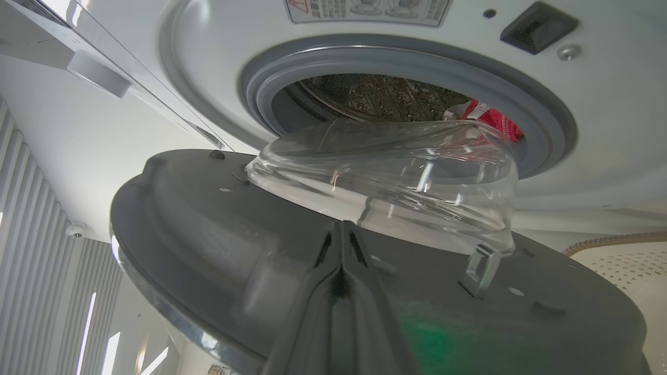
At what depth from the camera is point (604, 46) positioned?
9.6cm

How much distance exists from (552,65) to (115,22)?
0.819ft

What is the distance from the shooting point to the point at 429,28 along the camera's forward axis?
0.12 meters

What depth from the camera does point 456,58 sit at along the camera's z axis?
128 mm

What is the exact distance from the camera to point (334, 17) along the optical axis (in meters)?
0.12

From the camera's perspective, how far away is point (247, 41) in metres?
0.16

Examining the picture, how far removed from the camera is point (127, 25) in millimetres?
155

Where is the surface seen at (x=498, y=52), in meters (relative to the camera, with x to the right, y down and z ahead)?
(0.078, -0.073, 0.117)

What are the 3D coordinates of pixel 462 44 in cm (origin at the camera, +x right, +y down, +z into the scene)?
(6.2, -7.8, 11.9)

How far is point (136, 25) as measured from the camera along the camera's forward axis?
6.01 inches

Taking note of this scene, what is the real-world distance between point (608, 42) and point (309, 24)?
13.3 cm

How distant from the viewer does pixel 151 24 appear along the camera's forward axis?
5.72 inches

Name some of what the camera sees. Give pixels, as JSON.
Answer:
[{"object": "washing machine", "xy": [599, 104]}]
